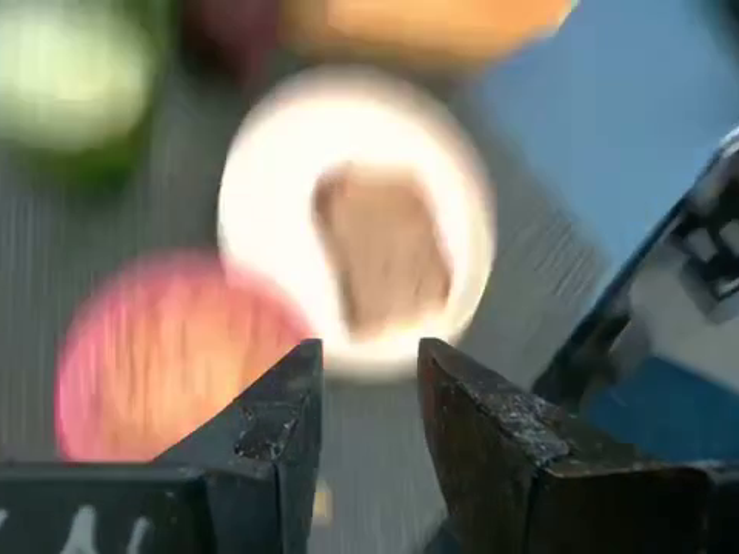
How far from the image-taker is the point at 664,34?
49.3cm

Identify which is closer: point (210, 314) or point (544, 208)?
point (210, 314)

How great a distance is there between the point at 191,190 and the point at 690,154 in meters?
0.447

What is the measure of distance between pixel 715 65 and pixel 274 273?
0.508 meters

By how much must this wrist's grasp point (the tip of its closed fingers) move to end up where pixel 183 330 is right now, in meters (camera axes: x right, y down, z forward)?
(-0.084, 0.003, 0.106)

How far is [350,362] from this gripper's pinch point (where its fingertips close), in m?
0.176

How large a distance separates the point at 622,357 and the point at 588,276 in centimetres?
8.2

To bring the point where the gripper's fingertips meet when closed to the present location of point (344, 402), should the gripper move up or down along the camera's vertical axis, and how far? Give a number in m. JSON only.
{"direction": "down", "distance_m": 0.054}

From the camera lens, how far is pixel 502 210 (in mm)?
374

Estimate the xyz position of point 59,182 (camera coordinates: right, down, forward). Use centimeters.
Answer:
(-15.8, -4.8, 24.2)

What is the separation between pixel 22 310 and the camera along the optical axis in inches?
9.04

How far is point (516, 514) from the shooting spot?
67 millimetres

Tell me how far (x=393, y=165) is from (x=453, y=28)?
0.340 feet

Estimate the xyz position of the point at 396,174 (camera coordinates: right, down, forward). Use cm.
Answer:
(1.7, -6.6, 32.7)

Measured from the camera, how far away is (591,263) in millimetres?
404

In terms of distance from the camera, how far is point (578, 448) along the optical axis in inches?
2.53

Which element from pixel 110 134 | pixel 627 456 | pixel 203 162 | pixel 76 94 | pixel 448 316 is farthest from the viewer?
pixel 448 316

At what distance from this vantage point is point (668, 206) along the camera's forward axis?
1.494 ft

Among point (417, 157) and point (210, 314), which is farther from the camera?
point (417, 157)

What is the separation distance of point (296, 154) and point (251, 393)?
24.3 centimetres

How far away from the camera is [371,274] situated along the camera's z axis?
0.991ft

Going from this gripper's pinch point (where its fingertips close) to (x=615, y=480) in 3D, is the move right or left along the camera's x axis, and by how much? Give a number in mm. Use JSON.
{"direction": "right", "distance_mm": 22}

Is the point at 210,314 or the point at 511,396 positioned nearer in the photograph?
the point at 511,396

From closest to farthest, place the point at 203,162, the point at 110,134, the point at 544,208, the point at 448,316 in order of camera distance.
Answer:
the point at 110,134
the point at 203,162
the point at 448,316
the point at 544,208

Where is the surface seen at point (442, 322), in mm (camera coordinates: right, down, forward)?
(46, 29, 322)

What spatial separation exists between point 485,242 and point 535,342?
83 mm

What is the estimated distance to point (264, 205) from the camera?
0.278m
